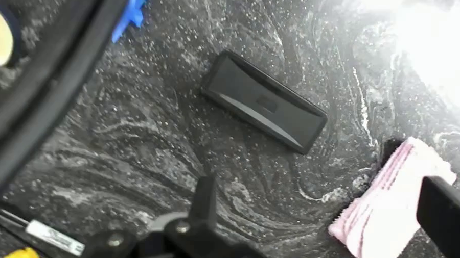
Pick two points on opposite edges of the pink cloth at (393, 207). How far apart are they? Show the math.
Real size ≈ 14.2 cm
Edges: (353, 254), (439, 156)
Size in the image = sqrt((439 - 353)^2 + (254 - 156)^2) = 130 px
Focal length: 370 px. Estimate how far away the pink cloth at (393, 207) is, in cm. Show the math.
Depth = focal length * real size / size in the image = 370 * 14.2 / 130 = 40.4 cm
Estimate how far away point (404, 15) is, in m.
0.40
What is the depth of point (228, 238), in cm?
39.3
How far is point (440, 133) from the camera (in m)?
0.43
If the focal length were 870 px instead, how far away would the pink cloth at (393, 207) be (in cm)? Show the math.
Depth = focal length * real size / size in the image = 870 * 14.2 / 130 = 95.0 cm
